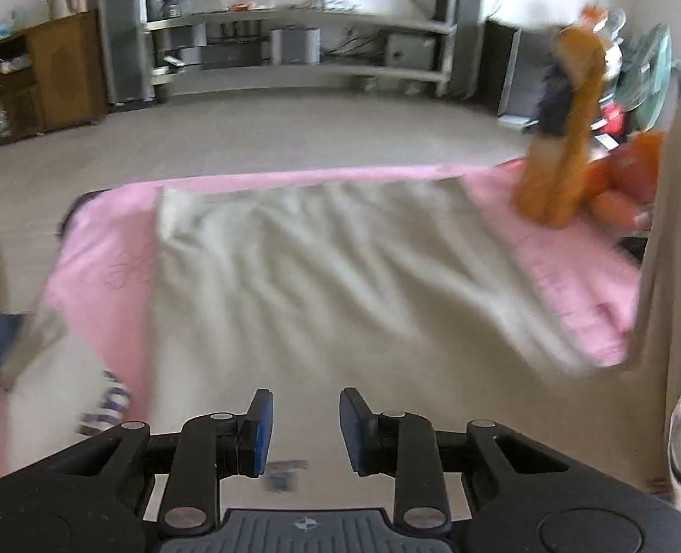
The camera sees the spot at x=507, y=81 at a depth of 200.3 centimeters.
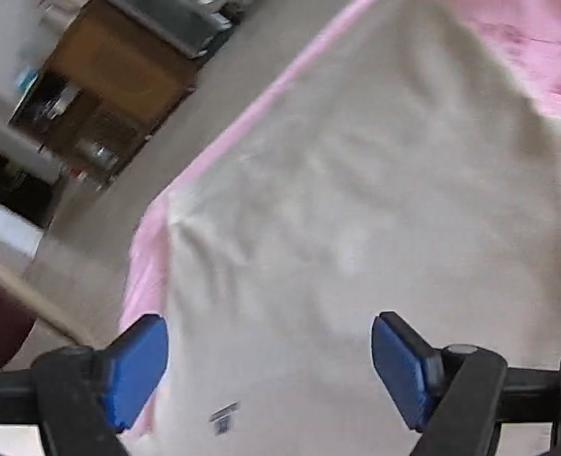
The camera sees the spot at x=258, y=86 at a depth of 180.8 centimeters.
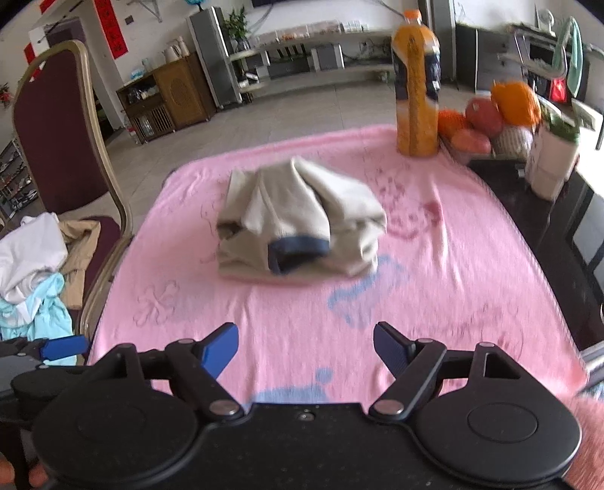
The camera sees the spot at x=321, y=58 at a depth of 176.7 centimeters.
